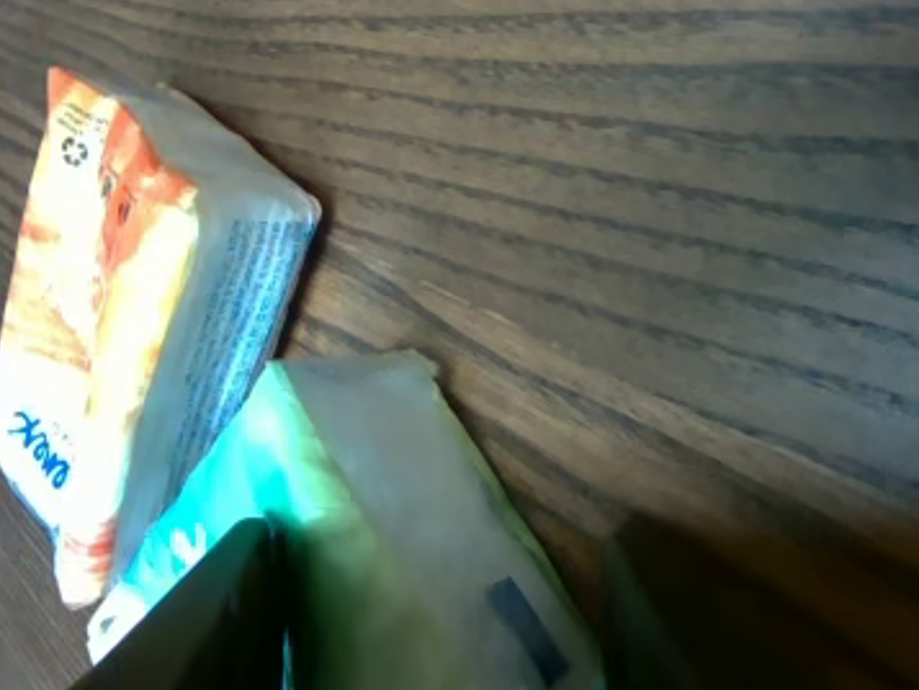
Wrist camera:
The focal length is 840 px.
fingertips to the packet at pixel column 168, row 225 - 6.0cm
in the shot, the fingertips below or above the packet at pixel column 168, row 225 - below
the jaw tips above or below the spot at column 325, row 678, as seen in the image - above
